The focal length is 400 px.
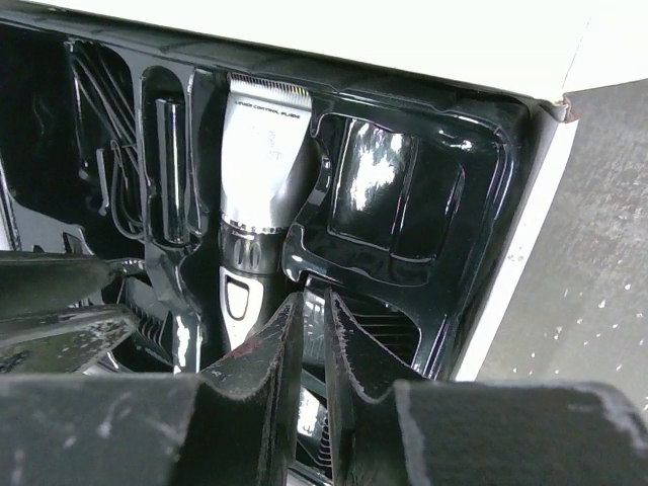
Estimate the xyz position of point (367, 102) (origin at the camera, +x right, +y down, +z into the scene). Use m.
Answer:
(0.013, -0.045, 0.124)

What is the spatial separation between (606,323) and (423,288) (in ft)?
0.302

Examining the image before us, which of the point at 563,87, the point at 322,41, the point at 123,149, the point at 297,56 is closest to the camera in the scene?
the point at 563,87

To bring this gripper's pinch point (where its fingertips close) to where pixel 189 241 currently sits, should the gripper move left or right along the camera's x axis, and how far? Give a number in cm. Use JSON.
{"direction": "left", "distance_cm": 5.9}

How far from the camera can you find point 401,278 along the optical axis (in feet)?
0.468

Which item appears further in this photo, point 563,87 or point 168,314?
point 168,314

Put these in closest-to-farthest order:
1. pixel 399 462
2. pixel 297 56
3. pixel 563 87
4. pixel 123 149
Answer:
pixel 399 462
pixel 563 87
pixel 297 56
pixel 123 149

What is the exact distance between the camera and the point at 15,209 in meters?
0.222

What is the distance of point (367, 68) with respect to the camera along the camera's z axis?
12.9 centimetres

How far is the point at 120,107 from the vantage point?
0.645ft

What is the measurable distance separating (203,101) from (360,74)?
0.212ft

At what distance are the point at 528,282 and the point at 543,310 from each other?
15 mm

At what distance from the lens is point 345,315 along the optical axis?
118 mm

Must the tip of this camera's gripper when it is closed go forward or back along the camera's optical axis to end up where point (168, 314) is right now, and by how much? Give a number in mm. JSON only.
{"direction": "forward", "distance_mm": 62}

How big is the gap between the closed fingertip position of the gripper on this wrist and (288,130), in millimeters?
65

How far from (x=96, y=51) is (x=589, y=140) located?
8.67 inches

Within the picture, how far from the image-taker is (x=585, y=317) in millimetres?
169

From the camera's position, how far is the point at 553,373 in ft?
0.606

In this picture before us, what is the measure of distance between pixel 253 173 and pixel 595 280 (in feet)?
0.482

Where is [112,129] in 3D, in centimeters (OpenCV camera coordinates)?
(-11.0, -6.1, 20.4)

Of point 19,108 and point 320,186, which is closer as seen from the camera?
point 320,186

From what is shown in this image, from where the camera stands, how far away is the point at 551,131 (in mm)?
98

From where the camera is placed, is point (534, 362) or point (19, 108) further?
point (19, 108)

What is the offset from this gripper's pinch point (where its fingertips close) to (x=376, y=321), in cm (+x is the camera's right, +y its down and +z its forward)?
(2.4, 0.9, 0.6)

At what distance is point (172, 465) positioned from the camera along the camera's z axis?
3.0cm

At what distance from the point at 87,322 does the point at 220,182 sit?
7.4cm

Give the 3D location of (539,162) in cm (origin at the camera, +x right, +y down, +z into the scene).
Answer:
(5.6, -2.2, 10.3)
